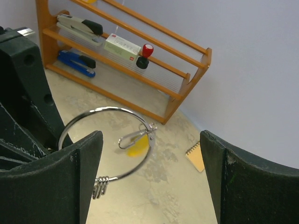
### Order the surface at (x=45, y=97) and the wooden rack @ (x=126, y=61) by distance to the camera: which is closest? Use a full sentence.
Of the surface at (x=45, y=97) and the wooden rack @ (x=126, y=61), the one in front from the camera's view is the surface at (x=45, y=97).

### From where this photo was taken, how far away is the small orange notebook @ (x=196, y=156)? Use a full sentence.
Seen from the camera, the small orange notebook @ (x=196, y=156) lies at a depth of 26.4 inches.

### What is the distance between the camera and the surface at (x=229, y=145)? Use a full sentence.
Along the camera's viewing axis, the surface at (x=229, y=145) is 4.2 inches out.

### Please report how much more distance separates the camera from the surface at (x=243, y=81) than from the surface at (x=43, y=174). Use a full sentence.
The depth gap between the surface at (x=43, y=174) and the farther surface at (x=243, y=81) is 21.2 inches.

